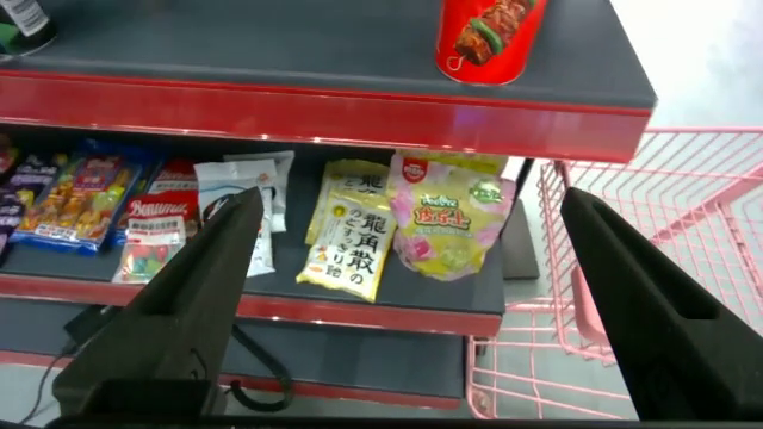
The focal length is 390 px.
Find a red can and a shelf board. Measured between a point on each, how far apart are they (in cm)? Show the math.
Red can: pixel (489, 28), depth ~ 28.3 cm
Shelf board: pixel (218, 70), depth ~ 33.0 cm
Difference in the image plane ~ 21.8 cm
Depth difference = 33.0 - 28.3 = 4.7 cm
Total distance = sqrt(difference in the image plane**2 + depth difference**2) = sqrt(21.8**2 + 4.7**2) = 22.3 cm
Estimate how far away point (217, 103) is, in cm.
35.1
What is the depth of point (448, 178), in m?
0.522
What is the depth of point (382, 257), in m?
0.632
